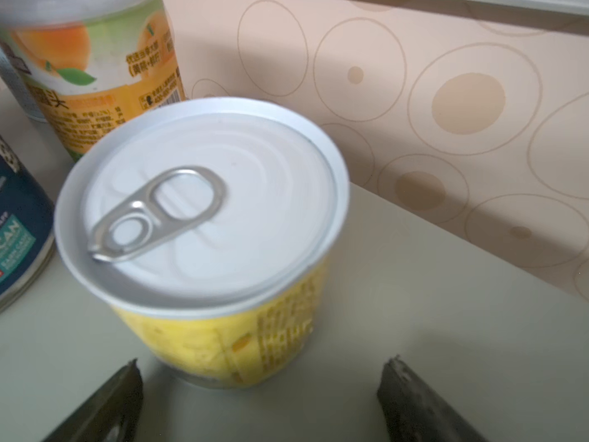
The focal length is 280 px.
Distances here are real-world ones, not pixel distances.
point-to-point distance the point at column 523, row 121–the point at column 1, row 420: 0.387 meters
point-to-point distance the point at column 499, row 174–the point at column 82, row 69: 0.364 meters
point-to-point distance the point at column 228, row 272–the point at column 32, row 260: 0.109 meters
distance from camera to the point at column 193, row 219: 0.070 meters
